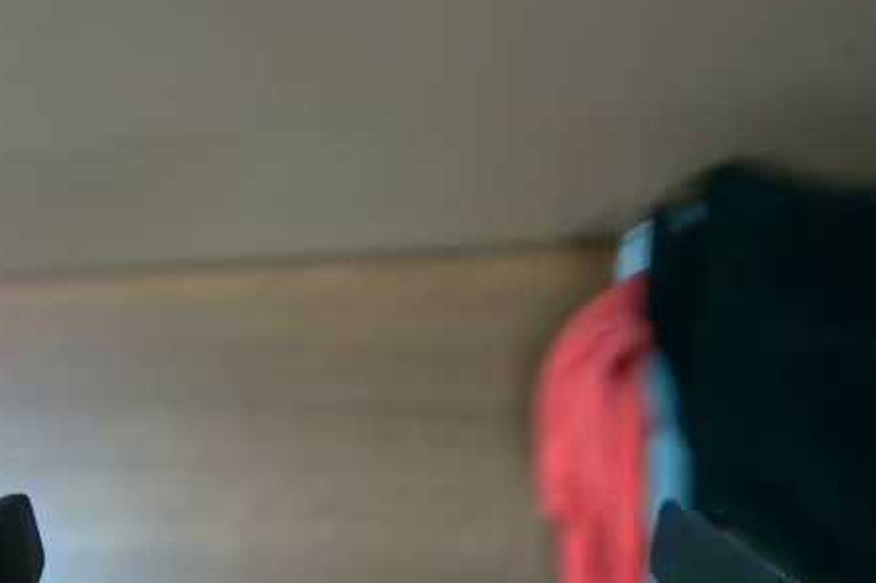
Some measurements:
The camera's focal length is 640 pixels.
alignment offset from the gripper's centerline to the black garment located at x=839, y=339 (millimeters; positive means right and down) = (216, 66)
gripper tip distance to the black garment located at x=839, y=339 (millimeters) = 290
